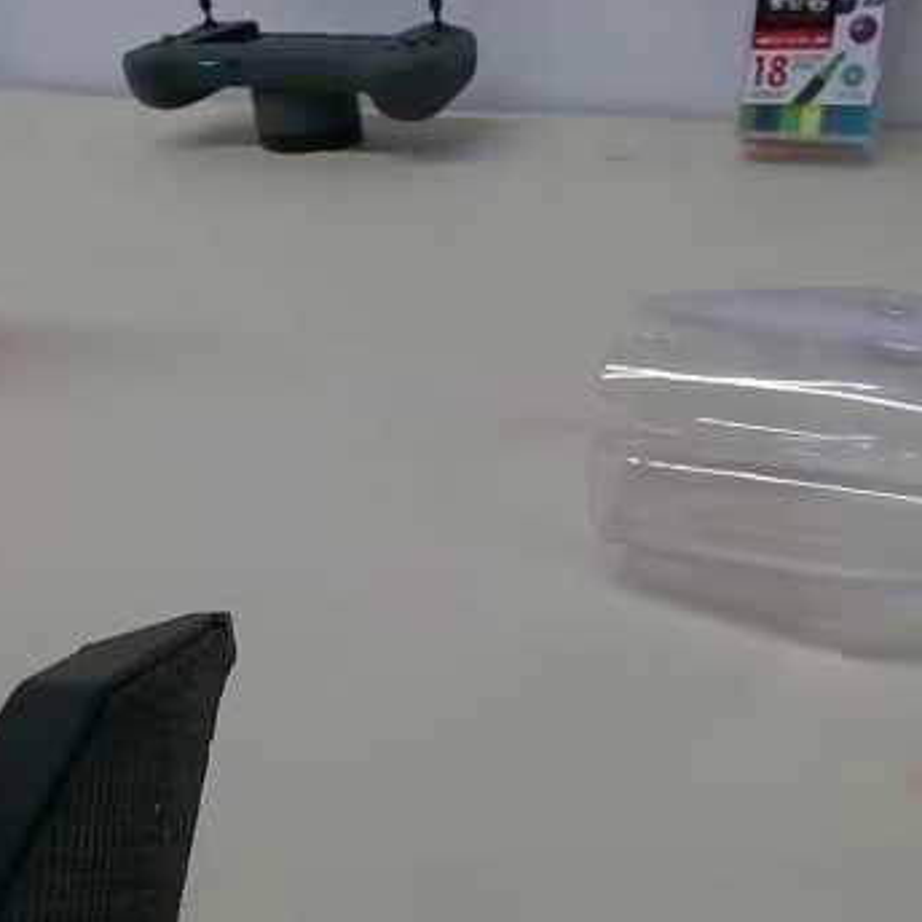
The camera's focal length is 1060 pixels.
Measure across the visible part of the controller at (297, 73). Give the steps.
Physical size ~ 20.9 cm
Opposite edges: (127, 73), (473, 73)
Size in pixels = 473 - 127 = 346 px
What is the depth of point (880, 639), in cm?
22.2
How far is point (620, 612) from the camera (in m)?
0.237
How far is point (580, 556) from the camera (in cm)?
25.6
